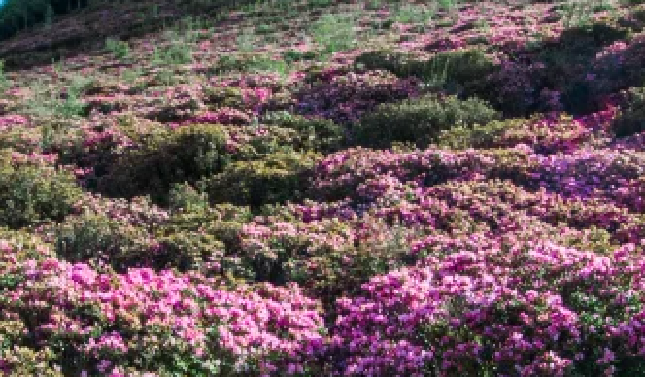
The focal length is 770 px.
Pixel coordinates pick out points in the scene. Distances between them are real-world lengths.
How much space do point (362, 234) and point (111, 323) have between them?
151 inches

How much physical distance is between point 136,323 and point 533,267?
12.3 feet

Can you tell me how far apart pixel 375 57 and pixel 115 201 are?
33.1 feet

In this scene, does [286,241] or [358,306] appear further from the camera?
[286,241]

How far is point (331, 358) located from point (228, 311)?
107 centimetres

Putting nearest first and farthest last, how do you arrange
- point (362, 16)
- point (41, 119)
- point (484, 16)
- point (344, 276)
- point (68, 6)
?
point (344, 276)
point (41, 119)
point (484, 16)
point (362, 16)
point (68, 6)

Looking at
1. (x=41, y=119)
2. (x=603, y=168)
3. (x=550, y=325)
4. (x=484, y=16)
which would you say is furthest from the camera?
(x=484, y=16)

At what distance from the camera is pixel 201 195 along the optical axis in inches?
454

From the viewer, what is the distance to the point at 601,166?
38.5ft

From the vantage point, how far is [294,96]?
58.0 feet

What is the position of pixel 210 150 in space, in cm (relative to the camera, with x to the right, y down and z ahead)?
(-193, -65, 1318)

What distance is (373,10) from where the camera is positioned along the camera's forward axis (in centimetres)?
3521

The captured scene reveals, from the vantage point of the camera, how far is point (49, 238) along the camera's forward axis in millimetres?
9236

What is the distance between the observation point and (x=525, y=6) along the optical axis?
29.3 metres

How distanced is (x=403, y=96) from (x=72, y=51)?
25591 millimetres

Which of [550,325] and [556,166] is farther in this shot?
[556,166]

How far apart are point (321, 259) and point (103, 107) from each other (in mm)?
12291

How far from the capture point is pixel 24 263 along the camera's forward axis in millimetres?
7581

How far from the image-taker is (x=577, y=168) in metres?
11.8

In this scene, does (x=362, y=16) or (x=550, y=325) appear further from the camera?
(x=362, y=16)

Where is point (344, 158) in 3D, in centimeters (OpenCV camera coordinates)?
(30, -46, 1292)

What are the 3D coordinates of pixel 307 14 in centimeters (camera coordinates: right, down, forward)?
(-89, -769, 3642)

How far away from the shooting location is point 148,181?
13.0 metres
